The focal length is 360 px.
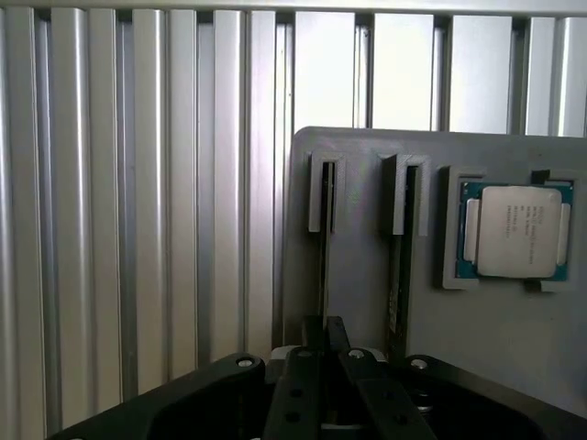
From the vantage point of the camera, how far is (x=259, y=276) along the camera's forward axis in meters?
0.18

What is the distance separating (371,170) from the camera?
6.87 inches

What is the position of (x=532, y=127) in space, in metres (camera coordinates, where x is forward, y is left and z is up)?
(0.183, -0.123, 0.049)

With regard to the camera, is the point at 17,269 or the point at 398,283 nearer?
the point at 398,283

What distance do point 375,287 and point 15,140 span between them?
0.20 m

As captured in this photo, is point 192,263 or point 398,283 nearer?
point 398,283

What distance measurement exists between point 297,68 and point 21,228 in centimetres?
16.3

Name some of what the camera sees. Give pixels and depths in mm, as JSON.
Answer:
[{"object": "grey holder", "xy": [365, 275], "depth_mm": 177}, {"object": "processor chip", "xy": [514, 229], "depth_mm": 163}, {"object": "ram", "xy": [326, 260], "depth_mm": 163}]

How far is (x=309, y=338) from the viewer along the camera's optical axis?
0.12 meters

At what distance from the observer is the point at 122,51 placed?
0.18 m

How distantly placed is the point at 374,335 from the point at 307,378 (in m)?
0.09

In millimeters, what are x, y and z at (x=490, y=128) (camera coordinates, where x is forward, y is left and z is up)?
(182, -101, 49)

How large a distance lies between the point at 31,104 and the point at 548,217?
0.26 metres

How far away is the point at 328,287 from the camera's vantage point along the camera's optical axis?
177 mm

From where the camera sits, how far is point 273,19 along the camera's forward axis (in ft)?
0.59

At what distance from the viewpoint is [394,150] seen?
0.572ft

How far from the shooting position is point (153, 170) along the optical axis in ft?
0.60
